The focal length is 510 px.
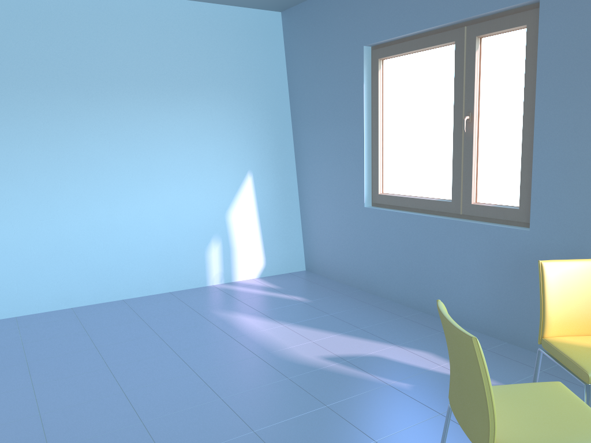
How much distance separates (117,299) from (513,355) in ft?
9.84

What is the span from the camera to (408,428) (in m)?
2.23

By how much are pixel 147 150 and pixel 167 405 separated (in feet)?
7.86

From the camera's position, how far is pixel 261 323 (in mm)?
3575

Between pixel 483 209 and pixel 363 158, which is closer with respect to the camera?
pixel 483 209

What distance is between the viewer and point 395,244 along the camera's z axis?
3.91 metres

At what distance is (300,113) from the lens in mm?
4846

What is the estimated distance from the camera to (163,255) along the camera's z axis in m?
4.35

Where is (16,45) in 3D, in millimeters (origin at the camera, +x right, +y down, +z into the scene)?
(-2058, -1300, 3775)

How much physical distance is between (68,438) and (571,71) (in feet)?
9.79

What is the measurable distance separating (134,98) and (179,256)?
1.38 metres

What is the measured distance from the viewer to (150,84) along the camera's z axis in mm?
4285

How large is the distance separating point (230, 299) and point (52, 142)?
6.00 ft

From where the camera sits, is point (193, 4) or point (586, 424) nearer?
point (586, 424)

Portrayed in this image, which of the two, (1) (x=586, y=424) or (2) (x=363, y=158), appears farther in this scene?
(2) (x=363, y=158)

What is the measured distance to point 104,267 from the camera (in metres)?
4.13

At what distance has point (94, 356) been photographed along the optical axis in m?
3.09

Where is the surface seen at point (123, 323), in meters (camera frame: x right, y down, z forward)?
(-1.22, 0.73, 3.65)

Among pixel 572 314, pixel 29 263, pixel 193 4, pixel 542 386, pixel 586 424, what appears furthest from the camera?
pixel 193 4

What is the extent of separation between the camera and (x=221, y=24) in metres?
4.63

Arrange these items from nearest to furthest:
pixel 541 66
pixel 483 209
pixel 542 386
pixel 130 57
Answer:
pixel 542 386, pixel 541 66, pixel 483 209, pixel 130 57

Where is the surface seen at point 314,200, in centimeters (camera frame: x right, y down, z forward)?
(18, -20, 479)

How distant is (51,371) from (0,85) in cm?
215
